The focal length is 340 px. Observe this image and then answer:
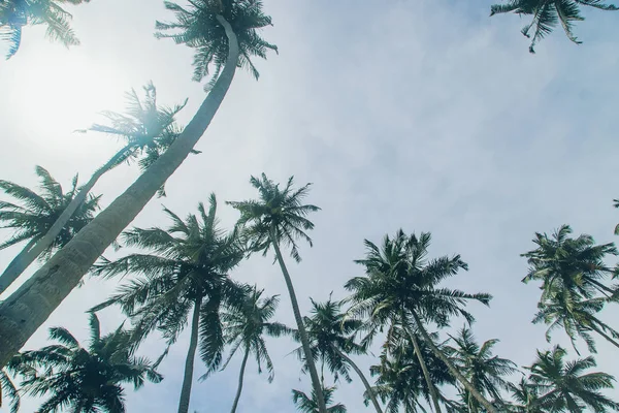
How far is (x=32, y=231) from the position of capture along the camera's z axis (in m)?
19.8

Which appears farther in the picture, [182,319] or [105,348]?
[105,348]

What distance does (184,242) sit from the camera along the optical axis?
17.5 metres

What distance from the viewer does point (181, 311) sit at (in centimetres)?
1706

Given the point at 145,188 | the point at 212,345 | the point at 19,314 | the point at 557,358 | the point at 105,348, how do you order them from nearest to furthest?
the point at 19,314 → the point at 145,188 → the point at 212,345 → the point at 105,348 → the point at 557,358

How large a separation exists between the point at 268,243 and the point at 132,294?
399 inches

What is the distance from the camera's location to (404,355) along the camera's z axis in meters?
24.6

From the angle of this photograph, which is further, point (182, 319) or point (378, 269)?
point (378, 269)

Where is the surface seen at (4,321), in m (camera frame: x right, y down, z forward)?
(-2.73, 1.03, 3.05)

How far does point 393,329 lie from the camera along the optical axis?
2058cm

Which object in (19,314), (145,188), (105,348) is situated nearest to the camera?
(19,314)

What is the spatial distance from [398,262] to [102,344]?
1939 centimetres

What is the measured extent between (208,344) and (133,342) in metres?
3.31

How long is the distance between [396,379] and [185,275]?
17405 mm

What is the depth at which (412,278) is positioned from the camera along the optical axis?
20.8 m

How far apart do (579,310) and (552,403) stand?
850 cm

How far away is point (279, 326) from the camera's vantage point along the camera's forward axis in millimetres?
24656

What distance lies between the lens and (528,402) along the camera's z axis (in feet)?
81.8

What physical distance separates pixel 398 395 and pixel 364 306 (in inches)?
385

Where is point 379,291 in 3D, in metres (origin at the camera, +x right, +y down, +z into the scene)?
(4.20, 5.13, 20.52)

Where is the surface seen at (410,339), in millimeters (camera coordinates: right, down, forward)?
(6858, 9039, 23188)

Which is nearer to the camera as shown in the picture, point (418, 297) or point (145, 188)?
point (145, 188)

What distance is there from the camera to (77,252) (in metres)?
4.12
